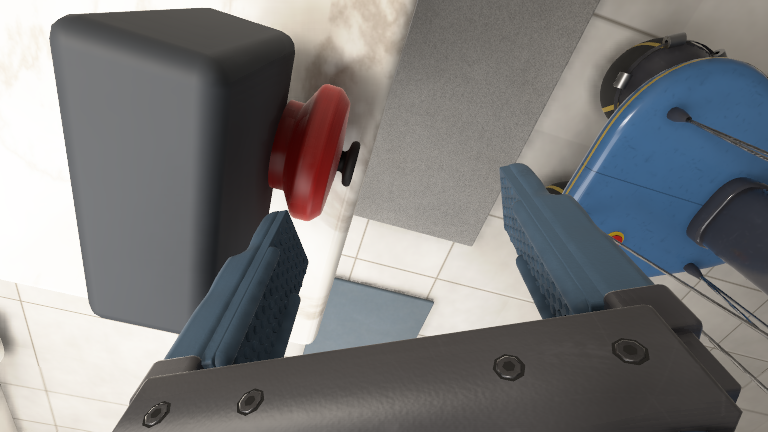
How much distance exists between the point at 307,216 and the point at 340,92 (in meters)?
0.069

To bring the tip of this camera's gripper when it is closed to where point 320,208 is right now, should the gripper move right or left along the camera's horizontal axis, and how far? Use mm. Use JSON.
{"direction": "left", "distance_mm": 40}

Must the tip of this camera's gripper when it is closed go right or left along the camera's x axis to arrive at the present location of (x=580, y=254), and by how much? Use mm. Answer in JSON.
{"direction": "right", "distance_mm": 42}

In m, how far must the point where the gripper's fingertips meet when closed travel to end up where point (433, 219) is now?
1.047

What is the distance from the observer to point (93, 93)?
0.106 m

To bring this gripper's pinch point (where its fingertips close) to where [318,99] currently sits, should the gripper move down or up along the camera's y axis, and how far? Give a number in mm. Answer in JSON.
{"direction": "up", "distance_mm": 59}

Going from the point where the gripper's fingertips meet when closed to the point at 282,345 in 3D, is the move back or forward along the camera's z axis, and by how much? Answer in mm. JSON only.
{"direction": "back", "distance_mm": 34}

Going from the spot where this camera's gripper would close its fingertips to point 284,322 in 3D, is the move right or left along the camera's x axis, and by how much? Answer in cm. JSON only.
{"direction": "left", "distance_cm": 4.0}

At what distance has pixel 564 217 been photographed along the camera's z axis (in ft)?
0.337

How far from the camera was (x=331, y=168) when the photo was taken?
18.9 centimetres

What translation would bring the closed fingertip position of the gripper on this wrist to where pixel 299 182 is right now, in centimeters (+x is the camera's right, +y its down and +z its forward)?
(-4.7, -1.7, 3.0)

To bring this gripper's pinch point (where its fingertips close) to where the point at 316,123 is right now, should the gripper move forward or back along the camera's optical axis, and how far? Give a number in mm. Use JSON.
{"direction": "forward", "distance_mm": 26}

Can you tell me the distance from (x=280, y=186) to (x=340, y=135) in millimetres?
47

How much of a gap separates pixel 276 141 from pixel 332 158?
31 mm

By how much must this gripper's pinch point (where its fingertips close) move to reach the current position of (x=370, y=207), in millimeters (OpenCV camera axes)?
(-48, -28, 1017)

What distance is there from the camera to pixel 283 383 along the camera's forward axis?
0.064 meters

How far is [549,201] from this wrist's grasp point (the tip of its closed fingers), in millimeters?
62

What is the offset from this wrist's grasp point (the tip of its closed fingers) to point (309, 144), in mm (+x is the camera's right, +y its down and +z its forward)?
(-41, -35, 25)

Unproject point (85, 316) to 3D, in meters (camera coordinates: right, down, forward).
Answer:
(-1.195, 0.402, 1.474)

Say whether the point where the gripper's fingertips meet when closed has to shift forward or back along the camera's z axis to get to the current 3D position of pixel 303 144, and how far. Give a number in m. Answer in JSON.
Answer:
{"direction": "forward", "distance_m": 0.025}
